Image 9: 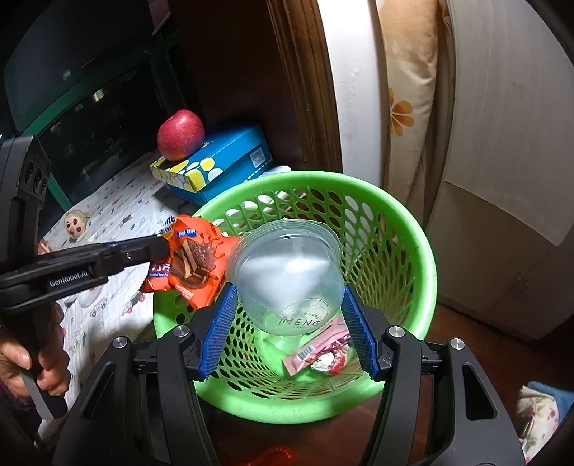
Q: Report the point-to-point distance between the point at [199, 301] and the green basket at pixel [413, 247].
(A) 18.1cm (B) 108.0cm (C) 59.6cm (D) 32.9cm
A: (A)
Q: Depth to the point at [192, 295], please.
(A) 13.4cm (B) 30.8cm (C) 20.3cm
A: (A)
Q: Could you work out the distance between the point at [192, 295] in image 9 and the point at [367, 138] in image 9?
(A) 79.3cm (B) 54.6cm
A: (B)
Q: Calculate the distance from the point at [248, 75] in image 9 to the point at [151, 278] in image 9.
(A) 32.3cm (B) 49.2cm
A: (A)
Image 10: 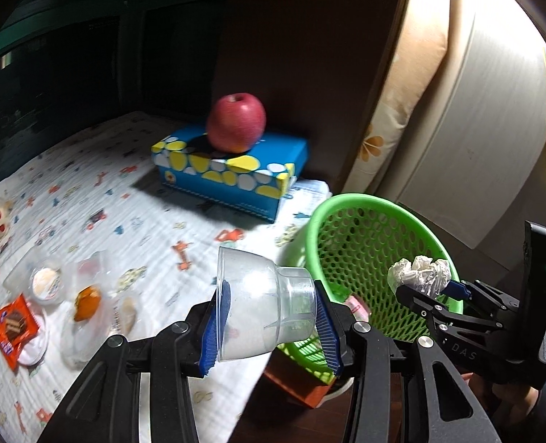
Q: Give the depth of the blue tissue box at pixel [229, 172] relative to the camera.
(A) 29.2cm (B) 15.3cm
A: (A)
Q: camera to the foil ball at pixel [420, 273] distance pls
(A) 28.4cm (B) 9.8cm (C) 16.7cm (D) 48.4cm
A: (C)
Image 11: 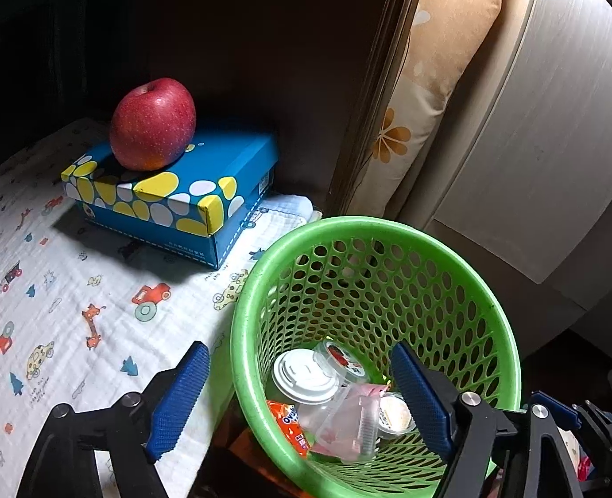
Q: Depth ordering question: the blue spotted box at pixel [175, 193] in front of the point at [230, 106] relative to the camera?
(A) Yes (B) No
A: (A)
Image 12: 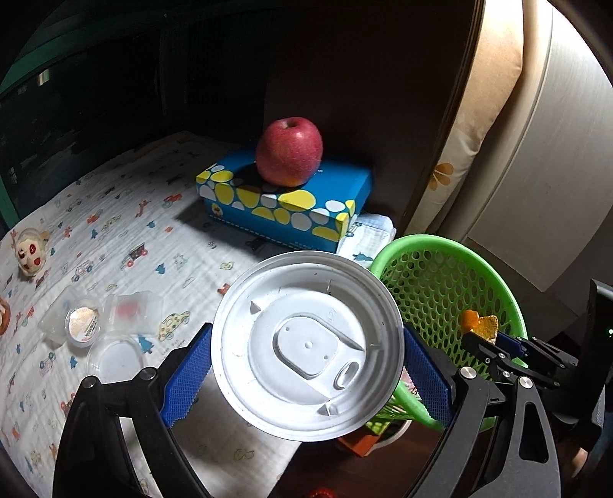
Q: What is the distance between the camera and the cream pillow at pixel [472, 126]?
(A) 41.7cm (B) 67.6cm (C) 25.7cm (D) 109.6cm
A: (A)
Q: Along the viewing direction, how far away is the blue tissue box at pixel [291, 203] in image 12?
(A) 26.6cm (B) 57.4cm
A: (A)
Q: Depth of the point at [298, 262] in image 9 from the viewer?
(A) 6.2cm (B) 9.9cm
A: (B)
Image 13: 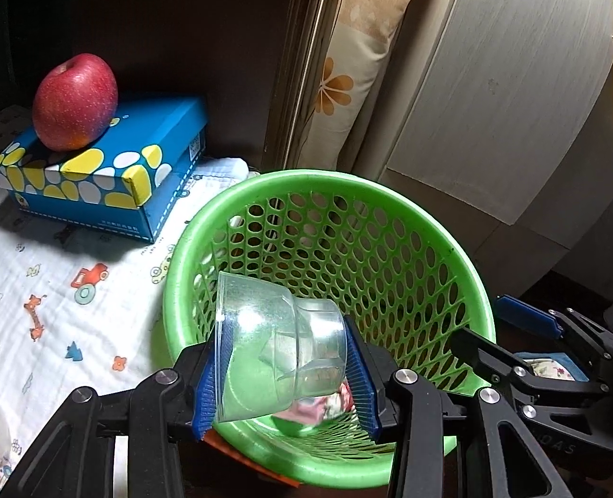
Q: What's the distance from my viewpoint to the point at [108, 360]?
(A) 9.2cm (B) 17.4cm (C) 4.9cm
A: (B)
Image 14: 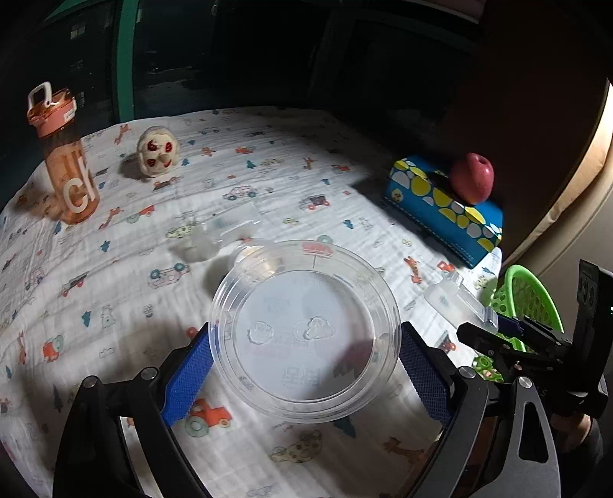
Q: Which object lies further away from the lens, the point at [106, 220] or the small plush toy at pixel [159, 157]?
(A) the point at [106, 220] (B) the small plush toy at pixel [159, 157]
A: (B)
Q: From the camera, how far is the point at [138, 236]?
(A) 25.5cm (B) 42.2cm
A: (A)
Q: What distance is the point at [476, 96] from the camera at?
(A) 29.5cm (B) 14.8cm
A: (A)
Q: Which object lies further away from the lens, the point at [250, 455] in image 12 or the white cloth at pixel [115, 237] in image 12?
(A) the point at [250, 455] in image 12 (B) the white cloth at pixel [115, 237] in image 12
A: (B)
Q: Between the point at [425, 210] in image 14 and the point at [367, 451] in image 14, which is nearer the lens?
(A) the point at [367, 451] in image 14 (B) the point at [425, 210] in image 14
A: (A)
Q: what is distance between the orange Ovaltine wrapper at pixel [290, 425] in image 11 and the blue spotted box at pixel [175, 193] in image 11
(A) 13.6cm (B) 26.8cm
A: (B)
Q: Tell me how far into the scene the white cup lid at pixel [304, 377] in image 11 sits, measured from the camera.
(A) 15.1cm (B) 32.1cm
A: (B)
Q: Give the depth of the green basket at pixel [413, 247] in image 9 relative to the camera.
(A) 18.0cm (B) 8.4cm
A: (A)
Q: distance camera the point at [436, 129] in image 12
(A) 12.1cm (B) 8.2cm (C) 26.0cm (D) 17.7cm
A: (C)
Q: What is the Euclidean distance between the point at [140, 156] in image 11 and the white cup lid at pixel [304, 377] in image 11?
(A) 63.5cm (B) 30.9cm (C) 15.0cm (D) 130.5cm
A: (B)
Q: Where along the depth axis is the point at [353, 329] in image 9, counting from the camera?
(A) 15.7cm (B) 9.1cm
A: (B)
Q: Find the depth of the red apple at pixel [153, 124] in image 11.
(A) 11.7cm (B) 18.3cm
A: (B)
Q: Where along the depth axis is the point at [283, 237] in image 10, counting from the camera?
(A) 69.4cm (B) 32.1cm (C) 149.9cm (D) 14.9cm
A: (B)
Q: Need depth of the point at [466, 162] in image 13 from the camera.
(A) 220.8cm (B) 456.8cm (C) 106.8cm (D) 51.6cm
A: (D)
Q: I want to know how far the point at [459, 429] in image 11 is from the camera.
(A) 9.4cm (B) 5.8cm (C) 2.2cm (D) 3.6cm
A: (B)
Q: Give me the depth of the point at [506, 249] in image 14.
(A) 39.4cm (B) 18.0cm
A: (A)
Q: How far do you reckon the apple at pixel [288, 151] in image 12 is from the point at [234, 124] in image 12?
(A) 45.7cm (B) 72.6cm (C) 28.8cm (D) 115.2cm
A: (A)
